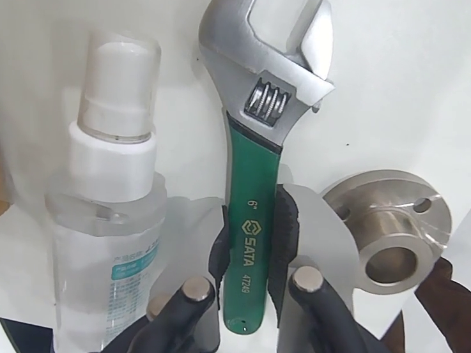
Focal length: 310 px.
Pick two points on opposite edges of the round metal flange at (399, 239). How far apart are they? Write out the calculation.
Physical span ≈ 4.7 cm
Edges: (373, 171), (417, 284)
Apparent span = √((417 − 373)² + (284 − 171)²) = 121 px
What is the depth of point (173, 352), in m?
0.073
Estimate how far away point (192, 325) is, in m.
0.078
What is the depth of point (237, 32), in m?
0.087
